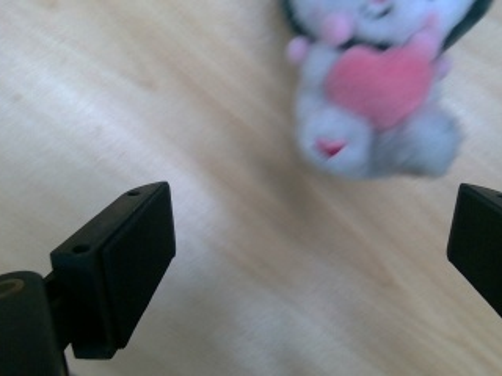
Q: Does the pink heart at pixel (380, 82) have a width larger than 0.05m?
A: no
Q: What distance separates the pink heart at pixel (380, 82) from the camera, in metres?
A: 0.097m
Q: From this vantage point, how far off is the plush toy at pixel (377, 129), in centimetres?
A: 10.1cm
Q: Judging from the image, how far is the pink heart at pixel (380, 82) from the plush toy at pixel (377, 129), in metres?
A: 0.013m
